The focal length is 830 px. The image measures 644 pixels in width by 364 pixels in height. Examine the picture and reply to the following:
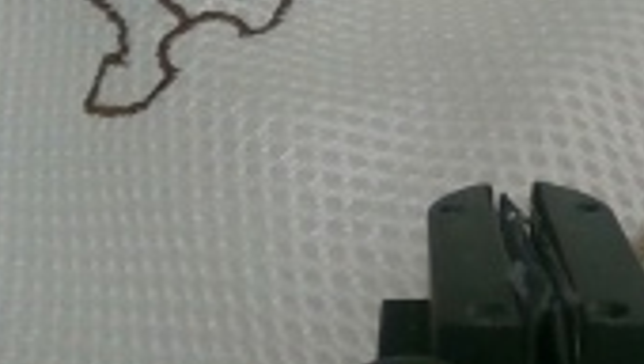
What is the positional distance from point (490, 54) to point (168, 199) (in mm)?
64

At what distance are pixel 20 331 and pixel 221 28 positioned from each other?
66mm

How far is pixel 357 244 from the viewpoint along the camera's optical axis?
0.416 ft

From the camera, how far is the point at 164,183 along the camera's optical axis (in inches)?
5.85

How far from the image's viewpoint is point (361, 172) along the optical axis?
0.450 ft

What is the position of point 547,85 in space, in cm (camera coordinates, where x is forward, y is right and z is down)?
(14.7, 4.2, -1.8)

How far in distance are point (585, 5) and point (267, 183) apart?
0.234 feet

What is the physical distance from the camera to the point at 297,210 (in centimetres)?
13.9

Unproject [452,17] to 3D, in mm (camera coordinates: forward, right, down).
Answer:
(162, 26, -32)

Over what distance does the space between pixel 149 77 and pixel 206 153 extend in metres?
0.021

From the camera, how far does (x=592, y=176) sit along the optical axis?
0.425 feet

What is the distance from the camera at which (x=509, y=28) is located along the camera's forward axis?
0.518 ft

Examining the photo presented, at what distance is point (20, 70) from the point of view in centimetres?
16.6

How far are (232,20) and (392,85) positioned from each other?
3.5 cm

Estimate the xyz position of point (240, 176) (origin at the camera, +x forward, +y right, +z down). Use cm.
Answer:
(14.6, -1.3, -0.1)

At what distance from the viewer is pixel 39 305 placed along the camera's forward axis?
144 millimetres

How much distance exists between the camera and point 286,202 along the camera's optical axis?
14.2 cm

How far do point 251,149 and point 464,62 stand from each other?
0.043m
